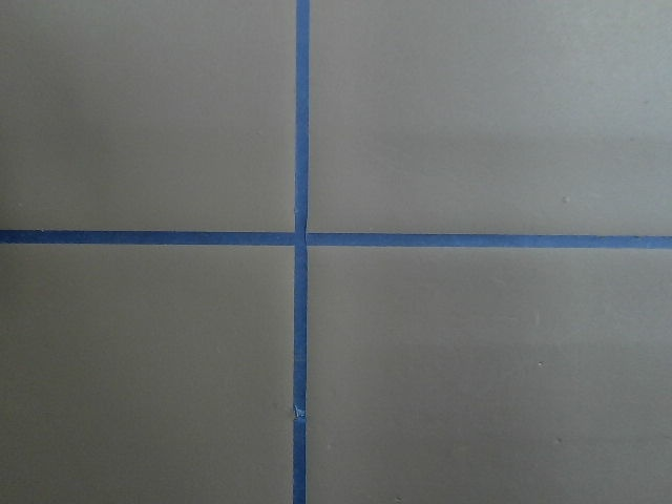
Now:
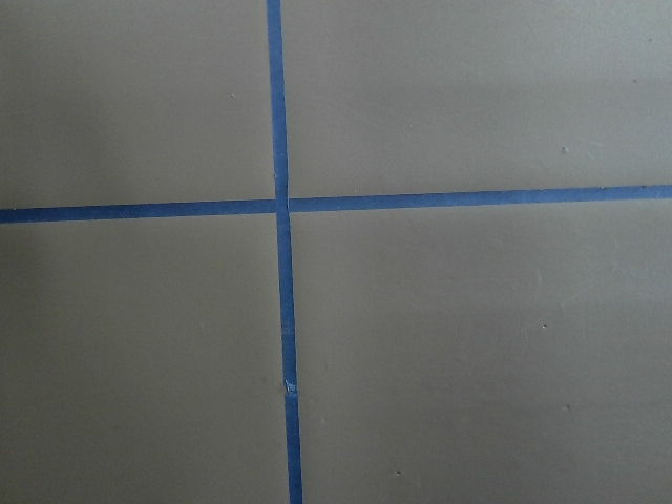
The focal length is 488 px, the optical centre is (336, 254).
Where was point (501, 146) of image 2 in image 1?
[507, 193]
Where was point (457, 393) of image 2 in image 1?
[457, 423]
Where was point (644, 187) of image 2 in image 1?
[636, 237]
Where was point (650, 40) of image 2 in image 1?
[646, 102]
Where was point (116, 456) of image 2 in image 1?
[126, 474]
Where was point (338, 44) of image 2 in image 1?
[361, 91]
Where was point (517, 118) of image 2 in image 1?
[523, 167]
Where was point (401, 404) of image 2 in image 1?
[404, 433]
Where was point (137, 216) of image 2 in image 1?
[160, 243]
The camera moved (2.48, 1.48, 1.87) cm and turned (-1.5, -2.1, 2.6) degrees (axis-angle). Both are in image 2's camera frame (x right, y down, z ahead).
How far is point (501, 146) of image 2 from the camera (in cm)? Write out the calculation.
Same point in image 1: (507, 193)
Lens distortion: small
Without the rotation = (507, 193) rotated by (1.5, 2.1, -2.6) degrees = (525, 171)
Shift in y = 171 − 146 = 25 px
Pixels from centre = 171 − 254 = -83 px
Depth = (focal length × move down − pixels from centre × move ahead) ÷ shift = (488 × 1.48 − (-83) × 1.87) ÷ 25 = (722.24 − (-155.21)) ÷ 25 = 877.45 ÷ 25 = 35.1 cm
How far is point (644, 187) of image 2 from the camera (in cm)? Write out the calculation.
Same point in image 1: (636, 237)
Lens distortion: small
Without the rotation = (636, 237) rotated by (1.5, 2.1, -2.6) degrees = (660, 209)
Shift in y = 209 − 187 = 22 px
Pixels from centre = 209 − 254 = -45 px
Depth = (focal length × move down − pixels from centre × move ahead) ÷ shift = (488 × 1.48 − (-45) × 1.87) ÷ 22 = (722.24 − (-84.15)) ÷ 22 = 806.39 ÷ 22 = 36.7 cm
